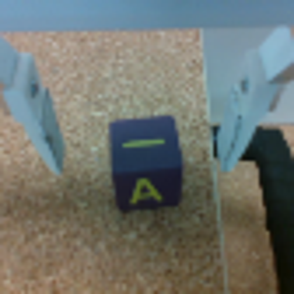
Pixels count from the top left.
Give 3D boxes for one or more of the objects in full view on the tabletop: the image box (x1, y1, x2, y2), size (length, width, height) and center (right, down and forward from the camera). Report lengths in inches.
dark blue cube: [108, 116, 182, 210], [1.3, 1.3, 1.5], [0.0, 0.4, 7.7] in

